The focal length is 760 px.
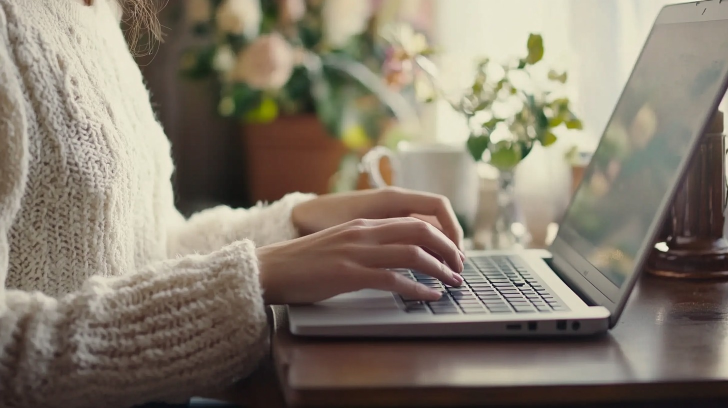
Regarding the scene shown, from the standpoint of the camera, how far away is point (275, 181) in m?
1.79

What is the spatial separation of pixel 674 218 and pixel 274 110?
102 centimetres

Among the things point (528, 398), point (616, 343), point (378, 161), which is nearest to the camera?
point (528, 398)

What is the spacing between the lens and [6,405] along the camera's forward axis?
58 centimetres

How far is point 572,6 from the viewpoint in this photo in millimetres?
1292

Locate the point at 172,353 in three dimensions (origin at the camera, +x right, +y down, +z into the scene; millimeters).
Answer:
(-150, 117, 591)

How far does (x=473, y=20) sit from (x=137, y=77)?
749mm

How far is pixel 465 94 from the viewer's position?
1103 millimetres

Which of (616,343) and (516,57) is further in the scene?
(516,57)

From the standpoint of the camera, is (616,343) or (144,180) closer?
(616,343)

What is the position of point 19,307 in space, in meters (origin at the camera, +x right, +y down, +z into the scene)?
(-0.27, 0.08, 0.60)

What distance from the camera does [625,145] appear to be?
2.70 feet

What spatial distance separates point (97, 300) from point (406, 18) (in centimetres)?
122

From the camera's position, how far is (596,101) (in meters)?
1.28

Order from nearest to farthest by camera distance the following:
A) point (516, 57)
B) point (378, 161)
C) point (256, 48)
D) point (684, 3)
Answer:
point (684, 3) → point (516, 57) → point (378, 161) → point (256, 48)

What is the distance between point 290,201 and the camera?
38.1 inches

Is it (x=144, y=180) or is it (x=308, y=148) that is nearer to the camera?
(x=144, y=180)

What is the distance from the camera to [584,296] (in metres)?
0.73

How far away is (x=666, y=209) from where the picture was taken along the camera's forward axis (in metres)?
0.66

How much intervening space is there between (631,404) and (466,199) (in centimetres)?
64

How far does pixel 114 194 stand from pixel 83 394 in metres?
0.23

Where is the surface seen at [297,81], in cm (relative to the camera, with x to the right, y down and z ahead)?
(-15, -28, 175)

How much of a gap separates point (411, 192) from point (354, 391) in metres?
0.42
